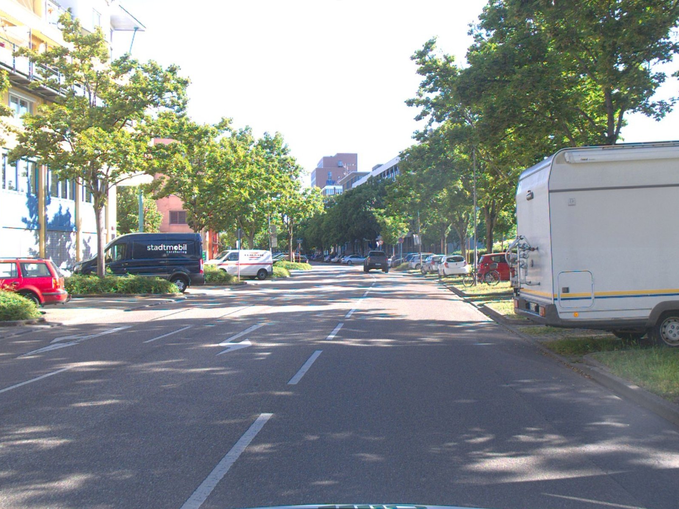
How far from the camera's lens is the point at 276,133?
5218 cm

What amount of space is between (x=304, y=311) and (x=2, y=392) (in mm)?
11482

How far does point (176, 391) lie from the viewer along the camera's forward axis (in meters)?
7.82

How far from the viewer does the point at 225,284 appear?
37.4 metres

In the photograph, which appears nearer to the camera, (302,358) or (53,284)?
(302,358)

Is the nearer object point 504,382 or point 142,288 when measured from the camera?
point 504,382

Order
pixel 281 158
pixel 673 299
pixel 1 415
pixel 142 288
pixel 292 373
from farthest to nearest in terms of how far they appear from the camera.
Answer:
1. pixel 281 158
2. pixel 142 288
3. pixel 673 299
4. pixel 292 373
5. pixel 1 415

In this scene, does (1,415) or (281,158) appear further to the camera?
(281,158)

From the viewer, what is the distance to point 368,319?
54.2 ft

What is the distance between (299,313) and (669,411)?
499 inches

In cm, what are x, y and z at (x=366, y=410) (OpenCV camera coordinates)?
(27, 146, 674)

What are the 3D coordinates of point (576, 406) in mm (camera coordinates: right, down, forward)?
(2421, 1485, 7030)

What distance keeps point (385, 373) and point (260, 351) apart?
2889 mm

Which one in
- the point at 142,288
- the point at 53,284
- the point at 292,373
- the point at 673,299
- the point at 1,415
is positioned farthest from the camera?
the point at 142,288

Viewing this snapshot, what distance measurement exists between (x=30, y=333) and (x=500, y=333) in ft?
33.4

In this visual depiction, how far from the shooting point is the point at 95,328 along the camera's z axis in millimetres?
15956

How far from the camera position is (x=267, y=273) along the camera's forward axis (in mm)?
47636

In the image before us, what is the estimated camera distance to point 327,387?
7953 millimetres

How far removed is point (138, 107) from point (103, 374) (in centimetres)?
1644

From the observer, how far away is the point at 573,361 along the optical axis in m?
9.90

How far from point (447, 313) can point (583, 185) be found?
8.87 meters

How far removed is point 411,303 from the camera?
21980mm

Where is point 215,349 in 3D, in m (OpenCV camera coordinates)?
(-2.07, 1.52, 11.47)
